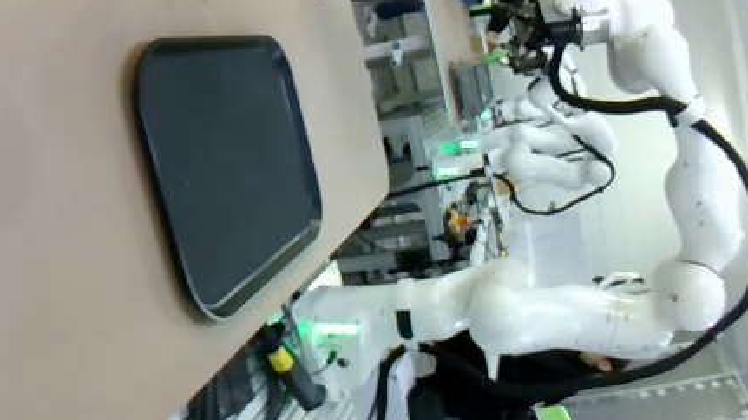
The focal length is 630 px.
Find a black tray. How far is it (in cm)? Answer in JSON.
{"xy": [217, 111], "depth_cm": 63.8}
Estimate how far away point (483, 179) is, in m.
2.710
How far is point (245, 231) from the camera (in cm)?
65.8
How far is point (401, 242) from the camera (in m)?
2.756
